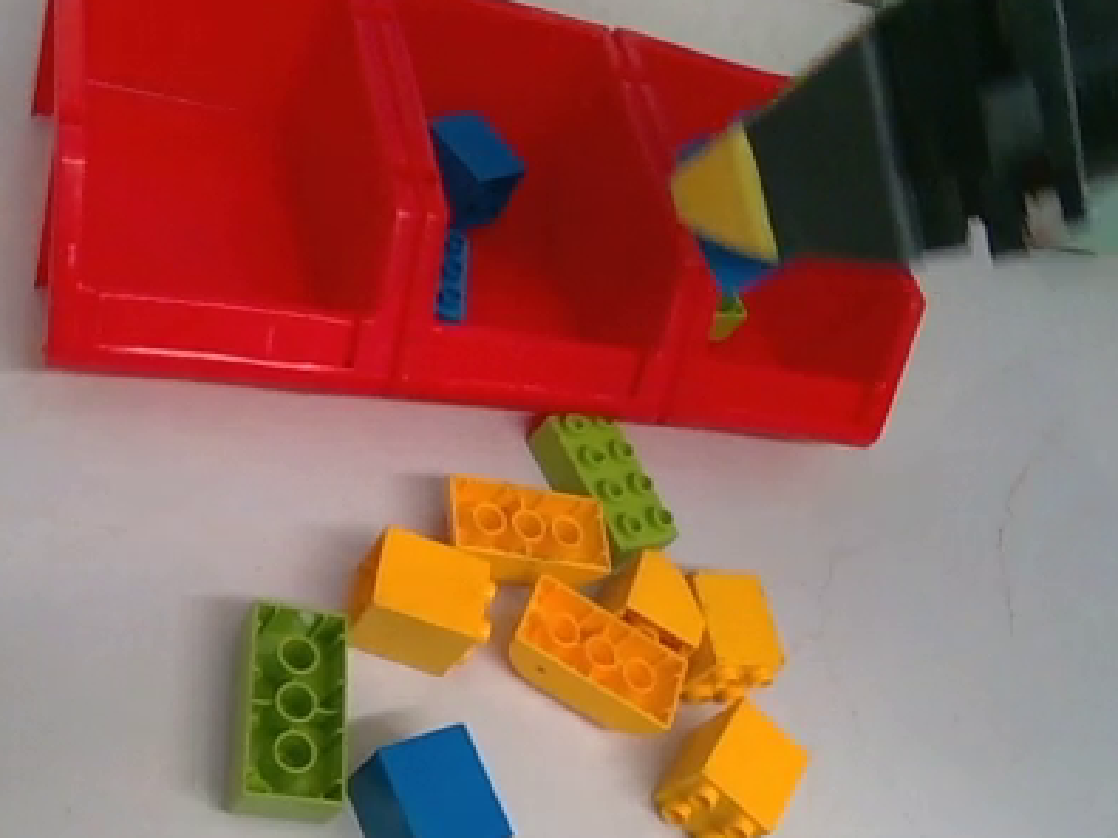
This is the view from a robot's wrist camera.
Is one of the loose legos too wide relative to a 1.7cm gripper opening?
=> yes
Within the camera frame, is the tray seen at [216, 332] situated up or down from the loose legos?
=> up
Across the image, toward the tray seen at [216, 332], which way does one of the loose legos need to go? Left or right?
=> left
